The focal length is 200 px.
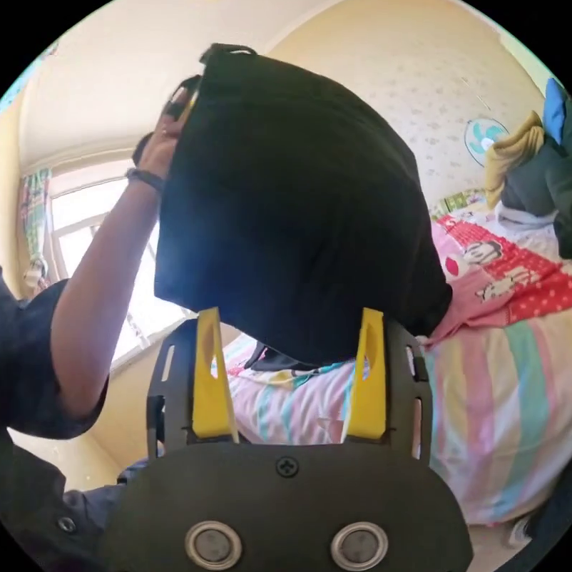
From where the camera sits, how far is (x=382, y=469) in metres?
0.04

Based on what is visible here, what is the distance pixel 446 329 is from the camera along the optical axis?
8.18 inches

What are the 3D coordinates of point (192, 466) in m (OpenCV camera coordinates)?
(-0.026, 0.048, 0.036)

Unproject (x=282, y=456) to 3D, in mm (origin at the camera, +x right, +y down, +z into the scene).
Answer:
(-1, 45, 40)

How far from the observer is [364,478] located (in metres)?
0.03

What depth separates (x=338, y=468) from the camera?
0.121 feet

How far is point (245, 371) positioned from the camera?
520mm

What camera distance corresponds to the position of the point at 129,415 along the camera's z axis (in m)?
0.94

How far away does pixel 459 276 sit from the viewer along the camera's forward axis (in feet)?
1.09

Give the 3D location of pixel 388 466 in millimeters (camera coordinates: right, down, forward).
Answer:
(29, 48, 36)

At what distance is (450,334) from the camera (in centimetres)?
19.8

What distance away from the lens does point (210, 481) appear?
0.108 ft
